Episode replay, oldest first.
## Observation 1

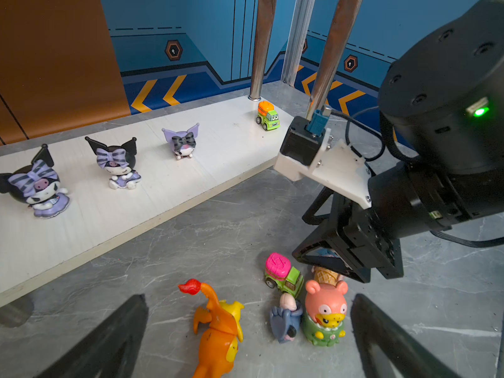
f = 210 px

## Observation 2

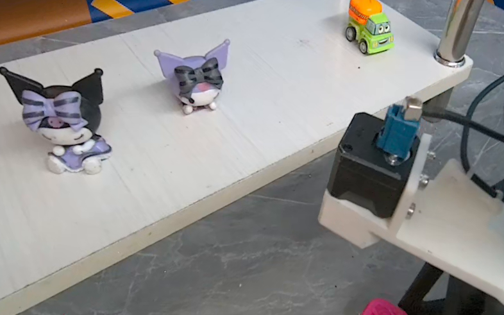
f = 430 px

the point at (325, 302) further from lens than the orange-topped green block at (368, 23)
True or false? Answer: False.
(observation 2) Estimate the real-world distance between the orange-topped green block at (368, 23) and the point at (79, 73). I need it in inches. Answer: 9.5
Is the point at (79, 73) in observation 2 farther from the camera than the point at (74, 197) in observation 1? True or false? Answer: True.
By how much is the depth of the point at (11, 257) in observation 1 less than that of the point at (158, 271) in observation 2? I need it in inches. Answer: 4.8
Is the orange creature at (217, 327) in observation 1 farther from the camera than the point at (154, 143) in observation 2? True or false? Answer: False.
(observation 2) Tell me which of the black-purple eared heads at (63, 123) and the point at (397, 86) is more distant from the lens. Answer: point at (397, 86)
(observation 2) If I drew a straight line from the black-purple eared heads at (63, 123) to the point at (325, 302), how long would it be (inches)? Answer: 7.6
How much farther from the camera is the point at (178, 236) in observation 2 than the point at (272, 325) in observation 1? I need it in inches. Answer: 4.1
